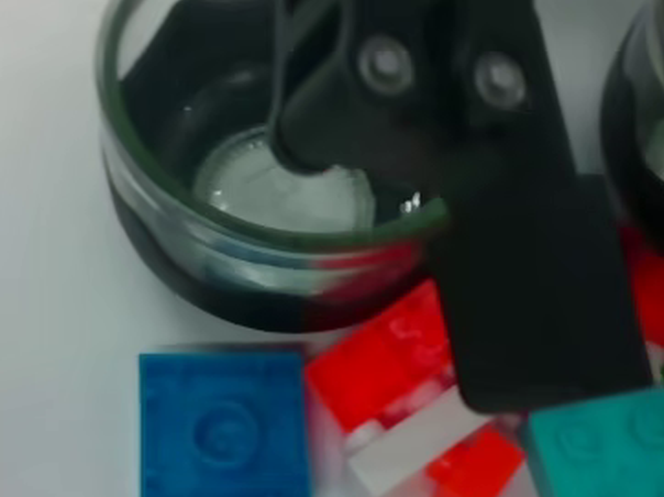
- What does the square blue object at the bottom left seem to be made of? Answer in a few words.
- Plastic
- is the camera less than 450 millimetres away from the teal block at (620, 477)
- yes
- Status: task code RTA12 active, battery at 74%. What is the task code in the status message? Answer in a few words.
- RTA12
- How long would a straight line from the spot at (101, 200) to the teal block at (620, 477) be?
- approx. 120 millimetres
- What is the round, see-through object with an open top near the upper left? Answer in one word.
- Bowl
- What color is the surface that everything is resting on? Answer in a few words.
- White or light grey
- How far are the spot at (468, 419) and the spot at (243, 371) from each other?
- approx. 44 millimetres
